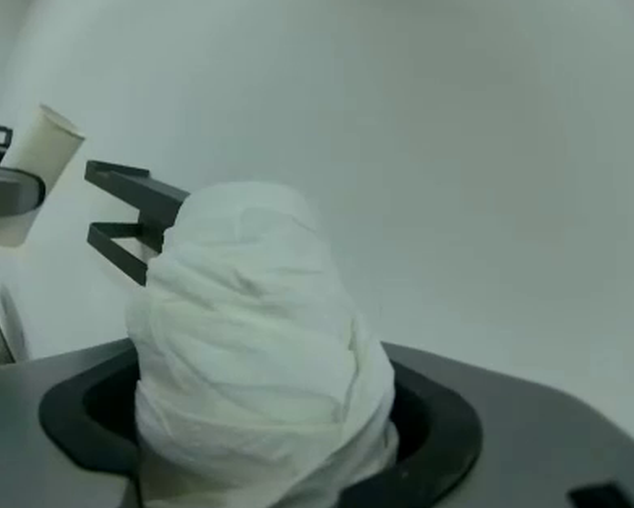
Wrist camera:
Of the two, the holder at (138,229) and pixel (370,205), the one nearest the camera is pixel (370,205).
The distance separating pixel (420,179) and the holder at (138,229) is roughly 324 mm.
From pixel (187,161) to pixel (86,291) it is 332 mm.
The real-world distance between pixel (391,299) and pixel (380,213) is approximately 70 mm.
The estimated depth of pixel (391,299) from the camera is 207 mm.
